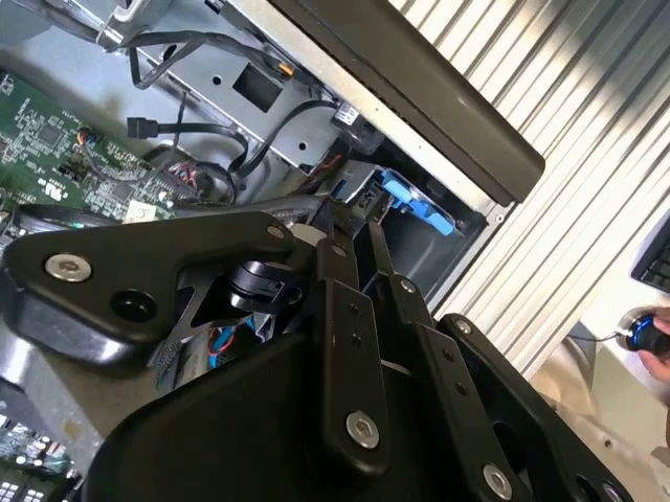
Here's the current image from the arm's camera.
1. how far apart point (439,150) and point (129,123)
A. 14.1 centimeters
B. 40.7 centimeters
C. 20.1 centimeters
D. 28.6 centimeters
C. 20.1 centimeters
2. How far from the camera would you say point (555,106) is?
A. 9.0 centimeters
B. 39.4 centimeters
C. 4.3 centimeters
D. 18.8 centimeters
B. 39.4 centimeters
3. farther from camera: point (274,251) than point (439,150)?
A. No
B. Yes
A. No
4. How far from the camera would you say point (389,33) is?
A. 5.6 centimeters
B. 10.1 centimeters
C. 18.2 centimeters
C. 18.2 centimeters
5. Taking depth into account, what's the distance between point (274,251) and point (564,343)?
A. 124.1 centimeters
B. 82.1 centimeters
C. 187.5 centimeters
D. 54.4 centimeters
B. 82.1 centimeters
